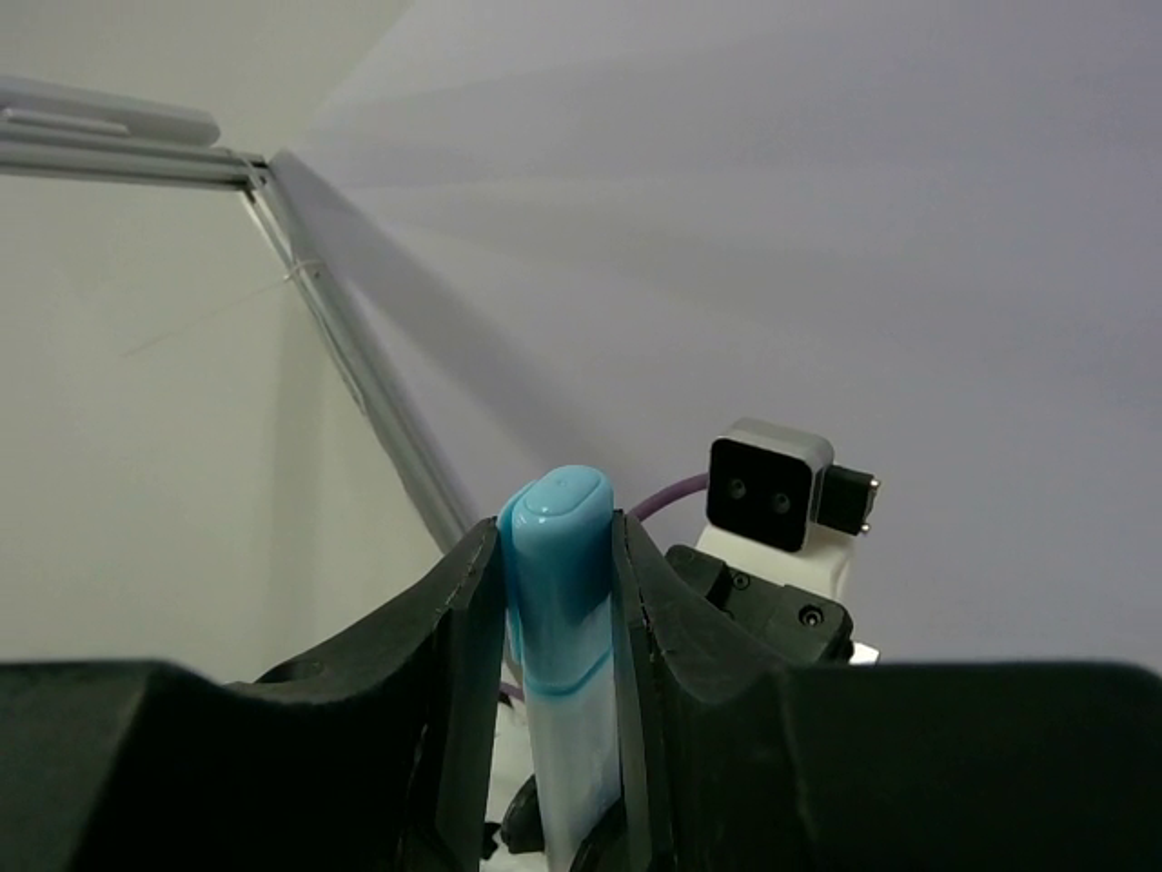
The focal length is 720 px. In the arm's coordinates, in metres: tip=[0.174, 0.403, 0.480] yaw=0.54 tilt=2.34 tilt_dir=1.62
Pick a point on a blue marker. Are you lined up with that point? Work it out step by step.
Blue marker: at (554, 525)
Going straight down, the gripper lands at: (595, 606)
Error right in the image ≈ 0.001 m
Error up in the image ≈ -0.016 m (measured in the arm's xy plane; from this camera angle, the point appears above the landing spot)
Image right, in the arm's axes = (cos(yaw), sin(yaw)) = (cos(0.54), sin(0.54)) = (0.858, 0.514)
Image up, in the arm's axes = (-sin(yaw), cos(yaw)) = (-0.514, 0.858)
Move = error right * image right + error up * image up = 0.001 * (0.858, 0.514) + (-0.016) * (-0.514, 0.858) = (0.009, -0.013) m
Goal = tip + move = (0.174, 0.403) + (0.009, -0.013) = (0.183, 0.390) m
Distance to move = sqrt(0.009^2 + (-0.013)^2) = 0.016 m
Lined up (within 0.02 m)? 0.016 < 0.02, so yes
